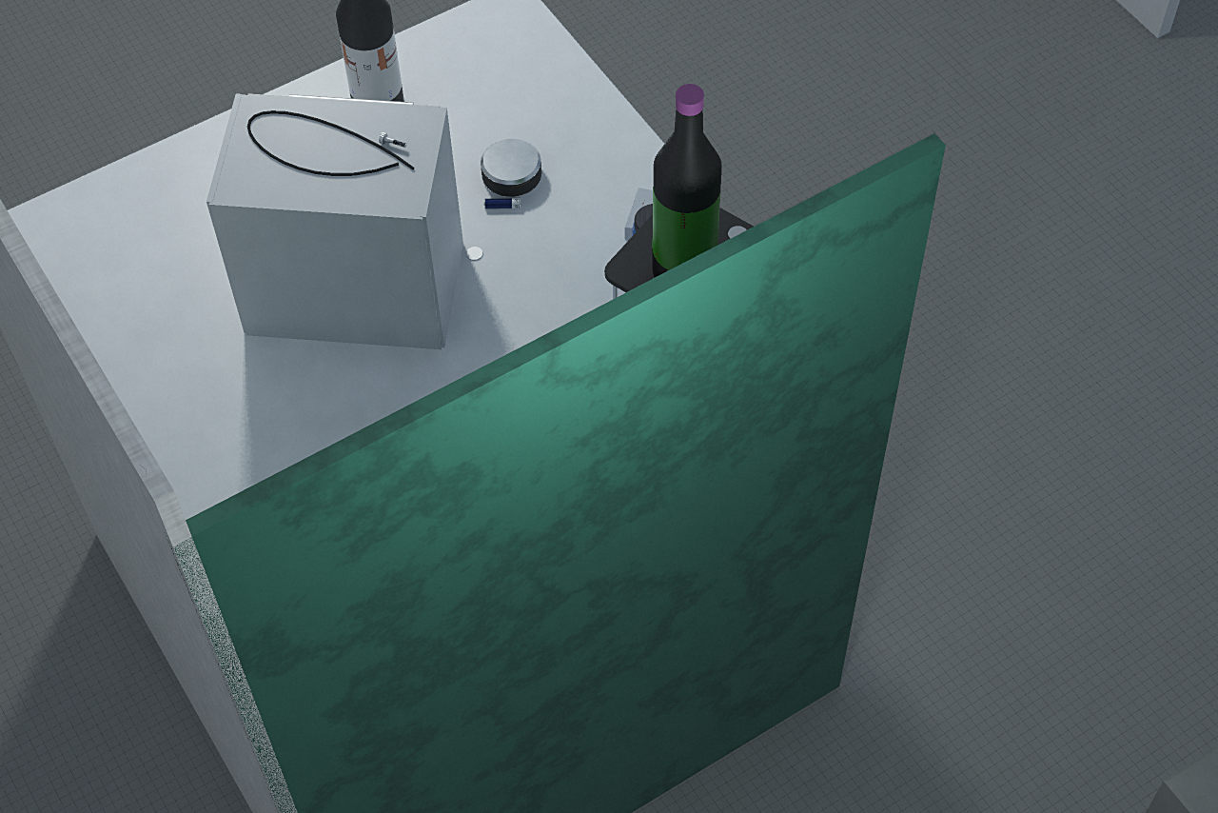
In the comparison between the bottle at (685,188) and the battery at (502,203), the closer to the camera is the bottle.
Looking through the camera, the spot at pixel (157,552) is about 2.1 meters away.
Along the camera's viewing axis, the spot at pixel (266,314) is 2.6 meters out.
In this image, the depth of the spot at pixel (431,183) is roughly 2.4 meters.
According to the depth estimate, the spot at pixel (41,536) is 3.5 meters from the camera.
